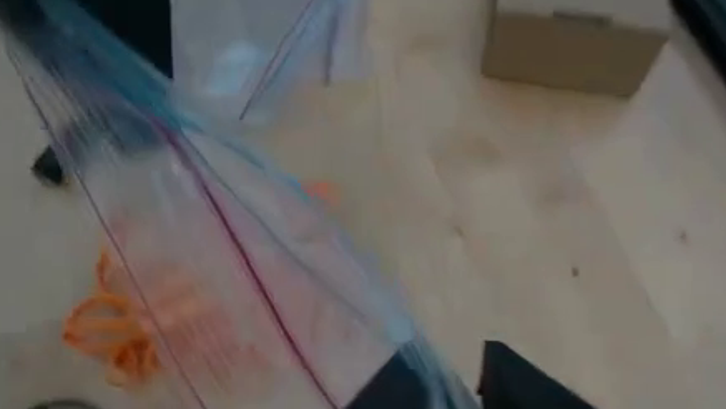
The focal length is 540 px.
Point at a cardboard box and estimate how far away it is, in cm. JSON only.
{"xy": [580, 20], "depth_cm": 31.5}
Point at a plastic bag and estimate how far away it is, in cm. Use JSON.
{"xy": [281, 325], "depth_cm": 28.3}
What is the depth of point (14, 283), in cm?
29.0
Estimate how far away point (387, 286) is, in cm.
29.6
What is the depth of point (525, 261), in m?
0.306
